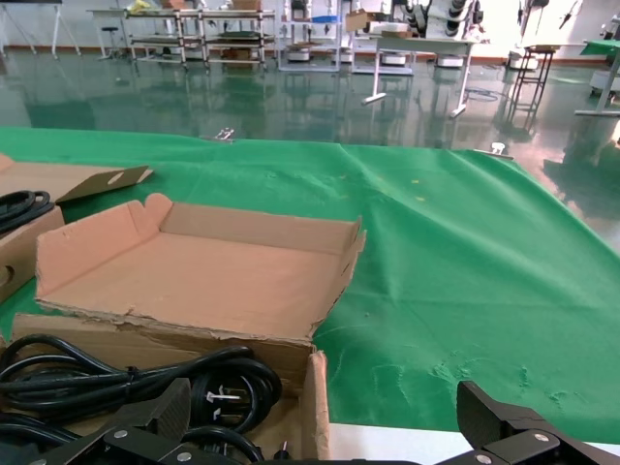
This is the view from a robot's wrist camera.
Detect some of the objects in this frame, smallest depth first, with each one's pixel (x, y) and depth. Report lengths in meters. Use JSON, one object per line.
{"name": "black power cable", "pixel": [68, 385], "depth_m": 0.244}
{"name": "open cardboard box", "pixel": [160, 281], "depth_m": 0.343}
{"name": "black power cable", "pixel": [17, 208], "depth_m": 0.385}
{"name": "green tablecloth", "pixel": [469, 267], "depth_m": 0.405}
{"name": "open cardboard box", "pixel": [63, 182], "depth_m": 0.556}
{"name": "white folding table", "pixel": [463, 48], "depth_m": 2.859}
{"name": "open cardboard box", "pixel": [356, 19], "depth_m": 3.082}
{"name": "black stool", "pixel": [547, 52], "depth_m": 3.567}
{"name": "metal rack", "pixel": [259, 41], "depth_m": 4.298}
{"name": "metal rack", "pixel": [356, 47], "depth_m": 4.345}
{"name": "metal rack", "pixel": [284, 36], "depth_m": 4.384}
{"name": "metal rack", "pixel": [176, 38], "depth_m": 4.568}

